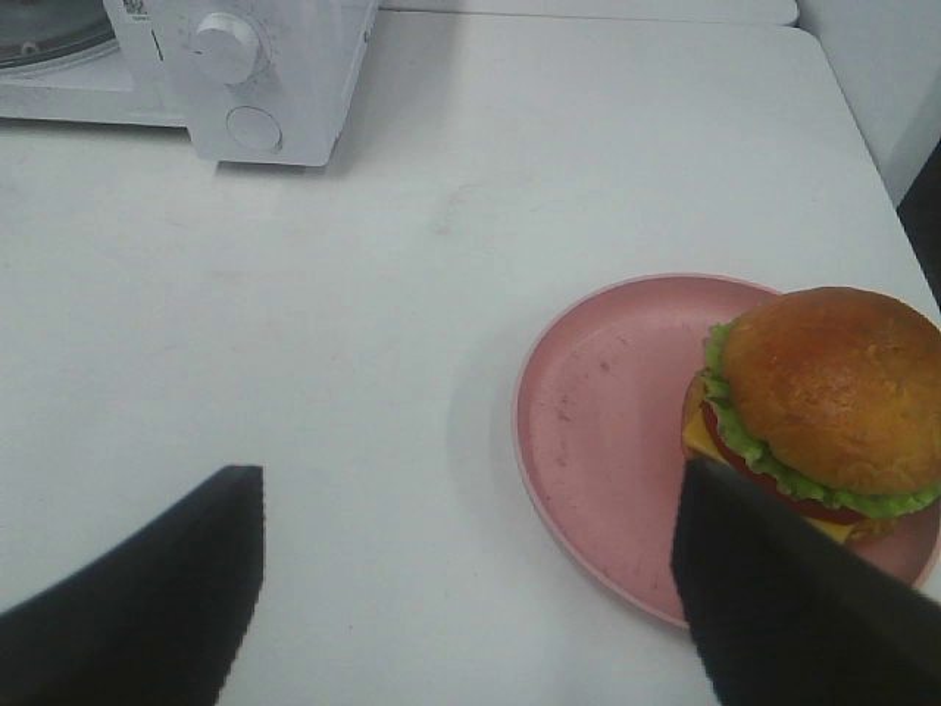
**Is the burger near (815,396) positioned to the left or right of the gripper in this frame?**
Right

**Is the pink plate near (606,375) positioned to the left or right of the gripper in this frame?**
Right

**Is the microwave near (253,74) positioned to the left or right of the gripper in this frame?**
Left

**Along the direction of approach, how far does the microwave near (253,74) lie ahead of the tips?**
Approximately 36.5 centimeters

